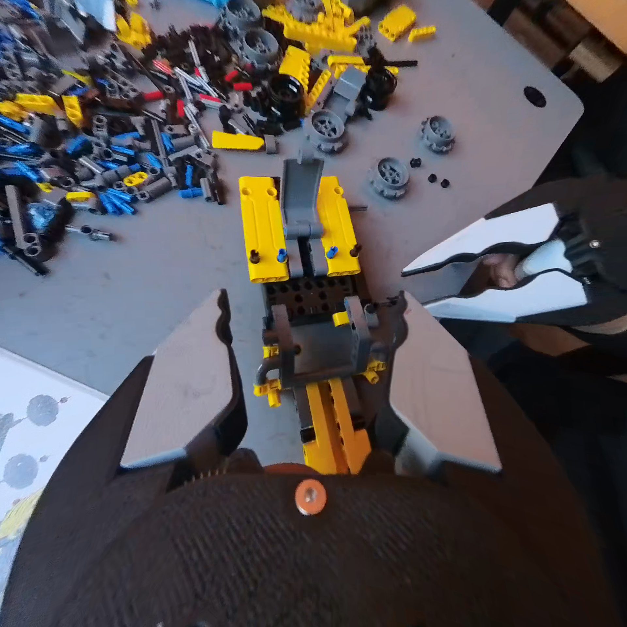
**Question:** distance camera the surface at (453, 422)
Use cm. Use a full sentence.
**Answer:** Measured from the camera, the surface at (453, 422) is 6.7 cm away.

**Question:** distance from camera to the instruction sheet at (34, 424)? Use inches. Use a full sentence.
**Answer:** The camera is separated from the instruction sheet at (34, 424) by 5.4 in.

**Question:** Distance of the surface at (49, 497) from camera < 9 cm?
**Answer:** Yes

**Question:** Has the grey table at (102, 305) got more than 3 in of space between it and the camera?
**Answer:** Yes

